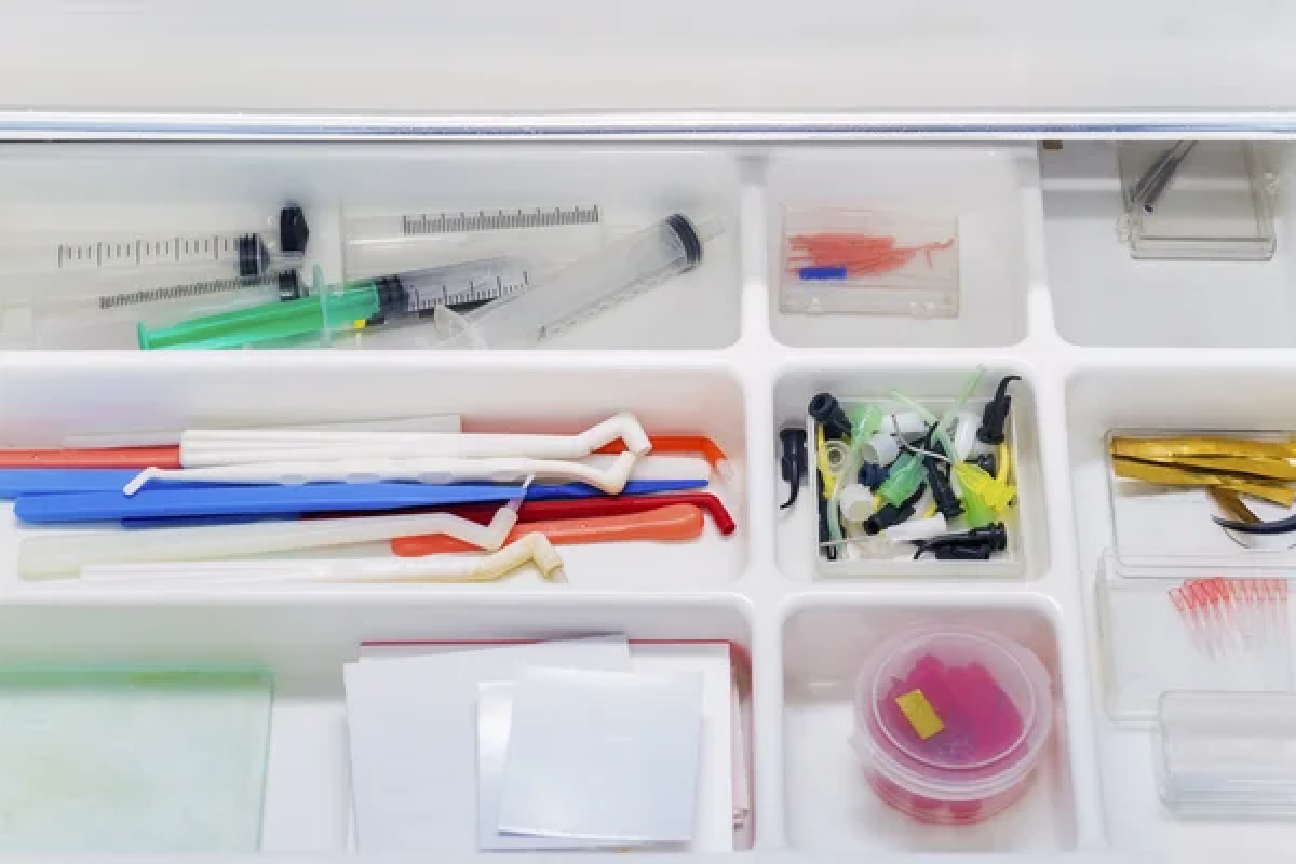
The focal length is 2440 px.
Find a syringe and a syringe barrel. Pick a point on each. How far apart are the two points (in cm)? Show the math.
Syringe: pixel (346, 305), depth ≈ 62.4 cm
Syringe barrel: pixel (590, 286), depth ≈ 63.3 cm
Offset in the image plane ≈ 6.3 cm
Depth offset = 63.3 - 62.4 = 0.9 cm
Straight-line distance = √(offset in the image plane² + depth offset²) = √(6.3² + 0.9²) = 6.4 cm
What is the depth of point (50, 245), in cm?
63.3
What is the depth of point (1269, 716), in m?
0.58
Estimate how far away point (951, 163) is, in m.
0.62
